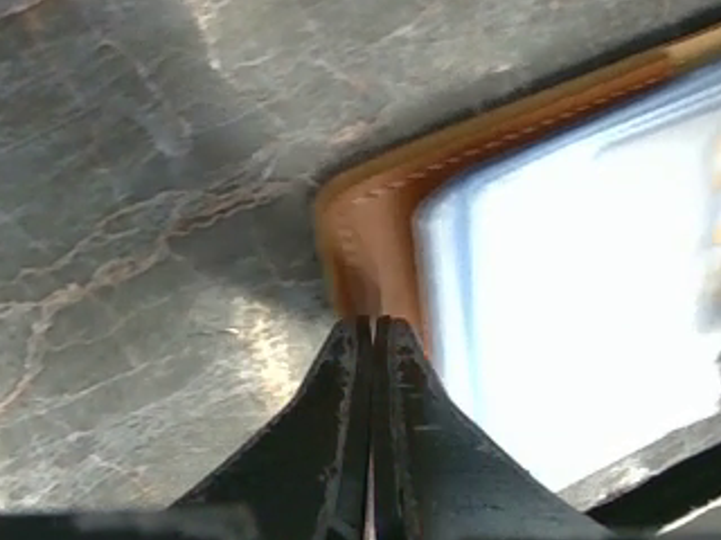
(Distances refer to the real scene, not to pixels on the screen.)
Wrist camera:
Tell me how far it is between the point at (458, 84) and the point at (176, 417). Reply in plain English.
Straight line: 67 mm.

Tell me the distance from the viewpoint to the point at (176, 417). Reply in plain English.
I'd say 153 mm.

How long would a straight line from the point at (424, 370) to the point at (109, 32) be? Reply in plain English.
About 54 mm.

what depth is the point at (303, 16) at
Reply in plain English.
Roughly 115 mm.

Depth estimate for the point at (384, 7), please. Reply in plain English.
119 mm, roughly.

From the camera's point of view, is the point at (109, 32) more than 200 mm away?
no

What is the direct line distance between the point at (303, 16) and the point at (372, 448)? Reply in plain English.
52 mm or so.

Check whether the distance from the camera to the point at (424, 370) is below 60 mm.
no

